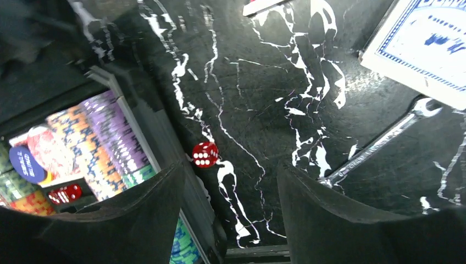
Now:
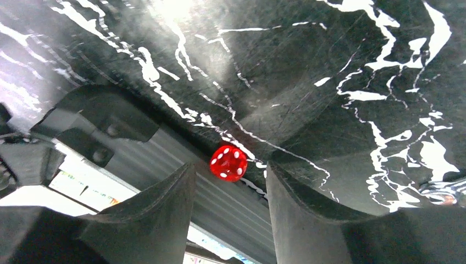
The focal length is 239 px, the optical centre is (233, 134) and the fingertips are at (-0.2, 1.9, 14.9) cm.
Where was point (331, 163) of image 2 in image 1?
[269, 160]
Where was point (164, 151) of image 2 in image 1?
[162, 124]
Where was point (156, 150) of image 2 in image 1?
[158, 120]
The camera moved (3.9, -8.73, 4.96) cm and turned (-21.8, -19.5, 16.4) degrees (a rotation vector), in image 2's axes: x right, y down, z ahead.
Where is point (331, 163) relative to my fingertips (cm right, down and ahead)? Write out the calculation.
Match in image 1: (269, 160)
Lens distortion: small
Without the rotation = (269, 160) rotated by (21.8, 19.5, -16.4) degrees = (357, 38)
Parallax in y = 38 - 163 = -125 px
Pixels from centre = 38 - 134 = -96 px
Depth = (focal length × move down - pixels from centre × move ahead) / parallax = (239 × (-8.73) - (-96) × 4.96) / (-125) = (-2086.47 - (-476.16)) / (-125) = -1610.31 / (-125) = 12.9 cm
Right of the camera = (x - centre x) × depth / focal length = (331 - 233) × 12.9 / 239 = 5.3 cm
Down from the camera = (y - centre y) × depth / focal length = (163 - 134) × 12.9 / 239 = 1.6 cm
From the fingertips = (right, down, depth) - fingertips = (5.3, 1.6, 12.9) - (-0.2, 1.9, 14.9) = (5.5, -0.3, -2.0) cm
Between the fingers? no
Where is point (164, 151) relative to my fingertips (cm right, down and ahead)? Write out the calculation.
Match in image 1: (162, 124)
Lens distortion: small
Without the rotation = (162, 124) rotated by (21.8, 19.5, -16.4) degrees = (230, 40)
Parallax in y = 40 - 151 = -111 px
Pixels from centre = 40 - 134 = -94 px
Depth = (focal length × move down - pixels from centre × move ahead) / parallax = (239 × (-8.73) - (-94) × 4.96) / (-111) = (-2086.47 - (-466.24)) / (-111) = -1620.23 / (-111) = 14.6 cm
Right of the camera = (x - centre x) × depth / focal length = (164 - 233) × 14.6 / 239 = -4.2 cm
Down from the camera = (y - centre y) × depth / focal length = (151 - 134) × 14.6 / 239 = 1.0 cm
From the fingertips = (right, down, depth) - fingertips = (-4.2, 1.0, 14.6) - (-0.2, 1.9, 14.9) = (-4.0, -0.9, -0.3) cm
Between the fingers? maybe
